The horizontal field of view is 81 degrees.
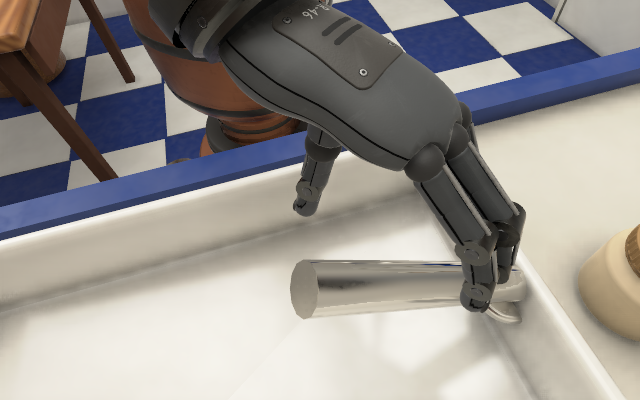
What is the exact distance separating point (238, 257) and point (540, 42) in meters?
2.325

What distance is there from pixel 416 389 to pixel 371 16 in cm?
244.7

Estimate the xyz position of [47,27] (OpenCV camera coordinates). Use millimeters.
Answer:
(-830, -526, 1152)

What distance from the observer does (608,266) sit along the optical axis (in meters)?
0.328

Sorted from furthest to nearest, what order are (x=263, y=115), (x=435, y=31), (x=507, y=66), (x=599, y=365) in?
(x=435, y=31) > (x=507, y=66) > (x=263, y=115) > (x=599, y=365)

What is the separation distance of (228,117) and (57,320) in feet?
1.679

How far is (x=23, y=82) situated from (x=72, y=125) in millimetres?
188

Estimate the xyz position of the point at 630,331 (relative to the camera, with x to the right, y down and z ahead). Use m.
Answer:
(0.273, 0.116, 0.332)

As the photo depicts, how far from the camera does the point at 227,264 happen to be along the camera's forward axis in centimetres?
39.1

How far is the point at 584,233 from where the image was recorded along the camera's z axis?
1.351 ft

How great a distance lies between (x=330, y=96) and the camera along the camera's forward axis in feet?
0.402

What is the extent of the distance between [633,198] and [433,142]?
0.446 m

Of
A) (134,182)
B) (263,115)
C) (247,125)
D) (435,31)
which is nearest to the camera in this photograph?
(134,182)

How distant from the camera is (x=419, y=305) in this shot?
0.222m

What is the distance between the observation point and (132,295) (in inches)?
14.86

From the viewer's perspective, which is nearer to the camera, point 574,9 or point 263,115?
point 263,115

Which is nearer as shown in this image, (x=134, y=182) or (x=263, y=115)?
(x=134, y=182)

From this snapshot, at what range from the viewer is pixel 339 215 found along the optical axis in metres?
0.417

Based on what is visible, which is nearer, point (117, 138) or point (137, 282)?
point (137, 282)

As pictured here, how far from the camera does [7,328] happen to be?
1.200 feet

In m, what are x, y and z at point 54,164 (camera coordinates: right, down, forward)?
(-1.248, -0.167, 1.777)

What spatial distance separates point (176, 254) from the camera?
1.286 ft

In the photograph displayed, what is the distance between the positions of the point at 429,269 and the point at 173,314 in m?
0.256
